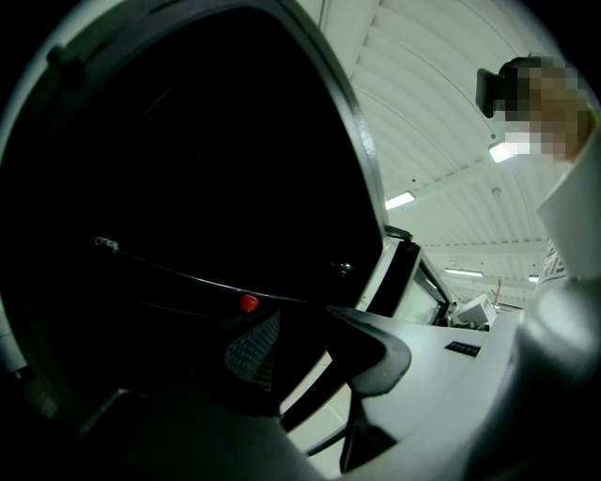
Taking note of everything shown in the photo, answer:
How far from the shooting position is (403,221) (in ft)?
9.993

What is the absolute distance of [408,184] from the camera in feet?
6.640

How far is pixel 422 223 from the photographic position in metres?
2.629

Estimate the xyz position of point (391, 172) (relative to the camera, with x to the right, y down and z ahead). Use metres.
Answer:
(1.528, -1.149, 2.058)

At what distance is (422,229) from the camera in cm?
282.0

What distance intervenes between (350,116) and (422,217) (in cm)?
351.8

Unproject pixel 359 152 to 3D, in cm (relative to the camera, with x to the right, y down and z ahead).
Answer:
(4.4, -6.6, 9.4)

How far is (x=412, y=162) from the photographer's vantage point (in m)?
1.617

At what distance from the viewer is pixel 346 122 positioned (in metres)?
0.075

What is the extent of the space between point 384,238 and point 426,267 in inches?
4.84

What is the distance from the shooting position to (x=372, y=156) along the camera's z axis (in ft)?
0.355

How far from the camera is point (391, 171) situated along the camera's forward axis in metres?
2.042

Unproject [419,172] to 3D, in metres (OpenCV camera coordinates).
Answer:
(1.791, -1.024, 1.672)

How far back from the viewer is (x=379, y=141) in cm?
166.2
